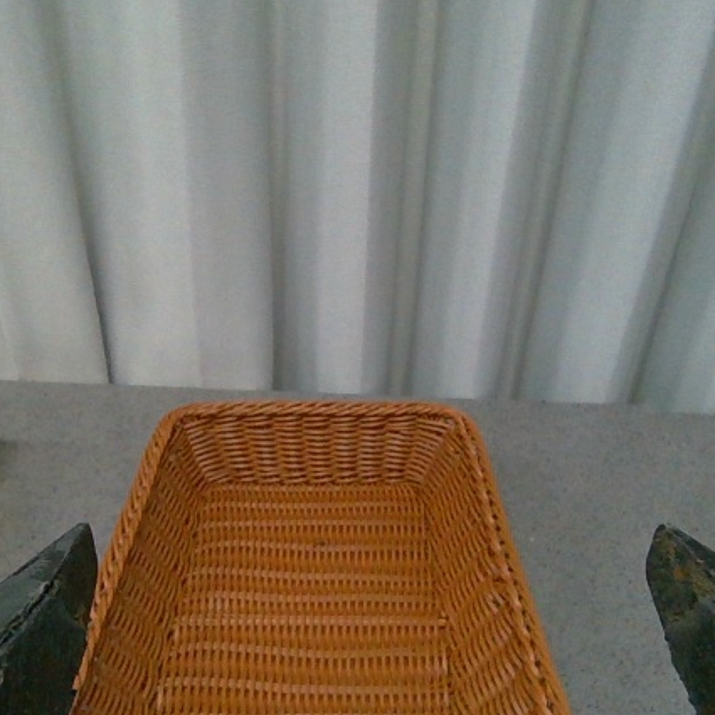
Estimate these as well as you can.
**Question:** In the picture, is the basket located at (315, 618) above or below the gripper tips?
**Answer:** below

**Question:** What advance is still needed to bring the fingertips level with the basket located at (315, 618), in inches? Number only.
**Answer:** 8.6

